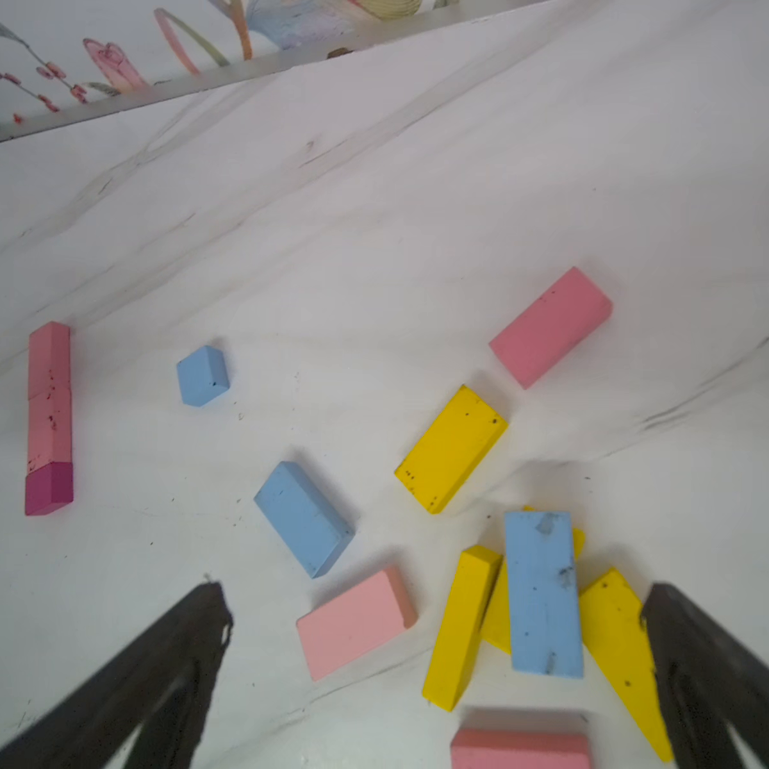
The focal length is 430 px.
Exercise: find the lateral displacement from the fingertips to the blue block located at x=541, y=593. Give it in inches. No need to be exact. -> Right by 2 inches.
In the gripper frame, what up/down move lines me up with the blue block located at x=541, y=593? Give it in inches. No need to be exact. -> Down by 3 inches.
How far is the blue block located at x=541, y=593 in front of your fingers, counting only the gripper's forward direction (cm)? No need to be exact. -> 6 centimeters.
